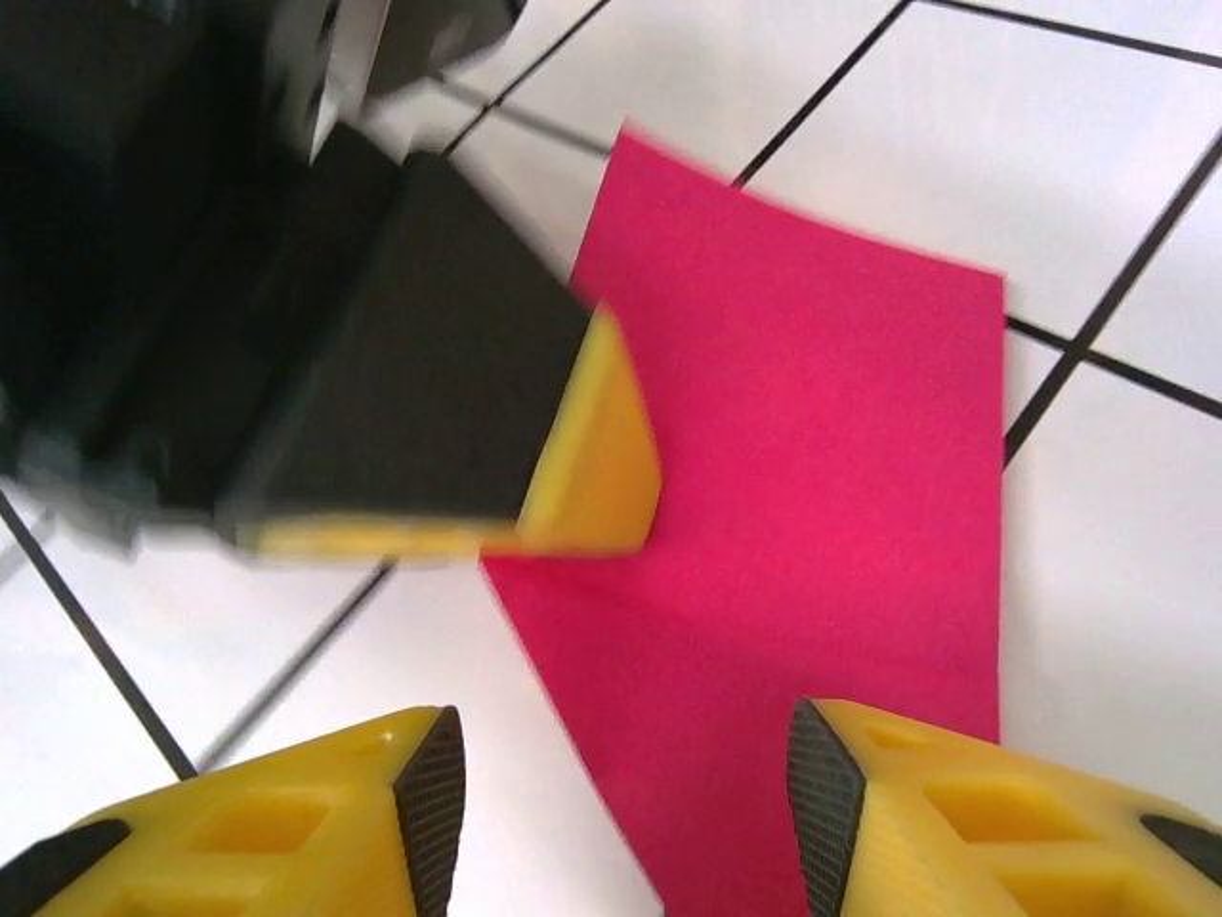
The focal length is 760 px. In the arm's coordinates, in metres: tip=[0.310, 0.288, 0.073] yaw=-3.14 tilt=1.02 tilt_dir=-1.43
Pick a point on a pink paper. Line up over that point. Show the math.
Pink paper: pixel (821, 362)
Going straight down, the gripper lands at: (694, 804)
Gap right in the image ~ 0.037 m
Gap up in the image ~ 0.096 m
Image right, in the arm's axes = (cos(yaw), sin(yaw)) = (cos(-3.14), sin(-3.14)) = (-1.000, -0.002)
Image up, in the arm's axes = (-sin(yaw), cos(yaw)) = (0.002, -1.000)
Move = gap right * image right + gap up * image up = 0.037 * (-1.000, -0.002) + 0.096 * (0.002, -1.000) = (-0.037, -0.096) m
Target = tip + move = (0.310, 0.288) + (-0.037, -0.096) = (0.273, 0.192) m
Length of the move = sqrt((-0.037)**2 + (-0.096)**2) = 0.103 m
Lined up before the move (within 0.02 m)? 0.103 >= 0.02, so no
